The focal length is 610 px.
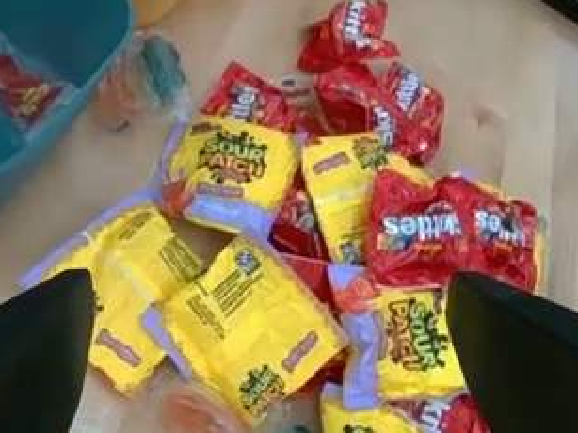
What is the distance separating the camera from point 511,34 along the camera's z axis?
1.941 feet

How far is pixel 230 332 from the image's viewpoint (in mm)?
301

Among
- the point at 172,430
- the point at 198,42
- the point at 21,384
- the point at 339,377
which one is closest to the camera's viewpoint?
the point at 21,384

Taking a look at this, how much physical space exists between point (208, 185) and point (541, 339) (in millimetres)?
254

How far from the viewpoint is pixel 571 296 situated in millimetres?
461

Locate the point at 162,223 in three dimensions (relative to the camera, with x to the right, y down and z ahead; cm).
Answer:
(-6.6, 0.3, 31.3)

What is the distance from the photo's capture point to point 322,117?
408mm

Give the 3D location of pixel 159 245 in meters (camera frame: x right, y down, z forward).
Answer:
(-0.067, 0.015, 0.306)

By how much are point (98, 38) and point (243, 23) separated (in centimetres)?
15.4

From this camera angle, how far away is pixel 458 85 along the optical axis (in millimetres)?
515

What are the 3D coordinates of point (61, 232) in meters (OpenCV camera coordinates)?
(-0.116, 0.008, 0.301)

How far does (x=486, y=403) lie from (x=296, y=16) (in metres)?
0.401

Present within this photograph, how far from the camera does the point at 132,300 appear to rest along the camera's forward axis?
0.291m

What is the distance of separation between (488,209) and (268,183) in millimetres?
158

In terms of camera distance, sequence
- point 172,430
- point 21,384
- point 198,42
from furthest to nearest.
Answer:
point 198,42, point 172,430, point 21,384

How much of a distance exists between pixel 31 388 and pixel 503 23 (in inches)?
23.75

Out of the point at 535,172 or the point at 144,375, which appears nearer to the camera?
the point at 144,375

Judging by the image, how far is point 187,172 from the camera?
1.098 ft

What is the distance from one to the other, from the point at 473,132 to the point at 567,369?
0.434 meters

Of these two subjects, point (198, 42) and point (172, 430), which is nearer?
point (172, 430)

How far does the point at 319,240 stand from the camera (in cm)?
34.2

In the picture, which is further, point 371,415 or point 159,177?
point 159,177

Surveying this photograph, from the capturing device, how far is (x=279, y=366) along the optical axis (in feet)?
1.008
